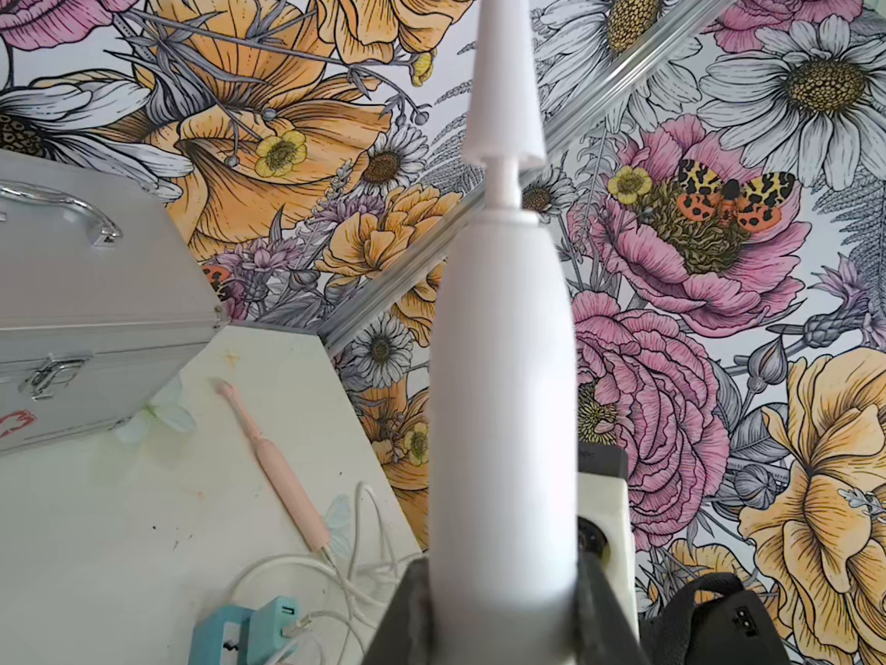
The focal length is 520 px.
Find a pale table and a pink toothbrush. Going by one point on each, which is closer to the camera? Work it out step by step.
Pale table: at (18, 610), depth ≈ 37.1 cm
Pink toothbrush: at (271, 462), depth ≈ 62.6 cm
Compare the depths: 37.1 < 62.6
Closer to the camera: pale table
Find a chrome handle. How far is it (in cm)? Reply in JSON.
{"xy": [33, 194], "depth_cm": 38.0}
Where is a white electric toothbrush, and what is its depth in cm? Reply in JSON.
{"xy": [504, 446], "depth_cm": 7.5}
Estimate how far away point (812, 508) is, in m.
0.674
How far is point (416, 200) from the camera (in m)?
0.814
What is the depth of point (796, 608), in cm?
66.8
